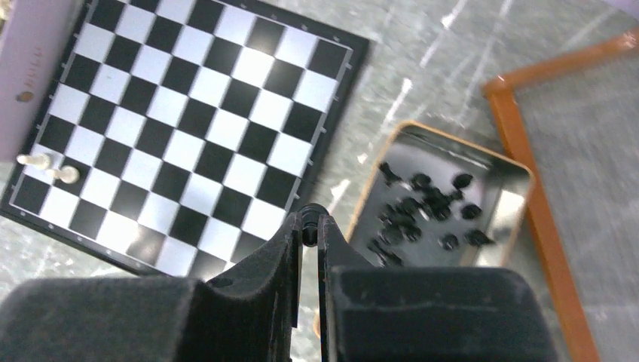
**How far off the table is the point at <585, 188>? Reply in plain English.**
It's 0.0 centimeters up.

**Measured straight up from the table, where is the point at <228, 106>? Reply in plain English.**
It's 1.7 centimeters up.

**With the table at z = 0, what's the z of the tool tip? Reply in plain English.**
The drop is 16.4 centimeters.

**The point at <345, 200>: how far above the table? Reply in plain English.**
Its height is 0.0 centimeters.

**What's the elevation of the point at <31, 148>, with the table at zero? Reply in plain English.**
Its height is 1.6 centimeters.

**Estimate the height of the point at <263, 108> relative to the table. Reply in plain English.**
It's 1.7 centimeters up.

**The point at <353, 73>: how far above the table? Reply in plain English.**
Its height is 1.6 centimeters.

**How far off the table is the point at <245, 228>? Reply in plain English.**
Its height is 1.7 centimeters.

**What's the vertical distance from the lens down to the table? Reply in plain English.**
The camera is at 31.3 centimeters.

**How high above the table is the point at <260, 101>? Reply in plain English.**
It's 1.7 centimeters up.

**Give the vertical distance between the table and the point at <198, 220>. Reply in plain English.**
It's 1.7 centimeters up.

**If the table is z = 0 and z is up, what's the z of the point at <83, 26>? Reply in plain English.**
It's 1.7 centimeters up.

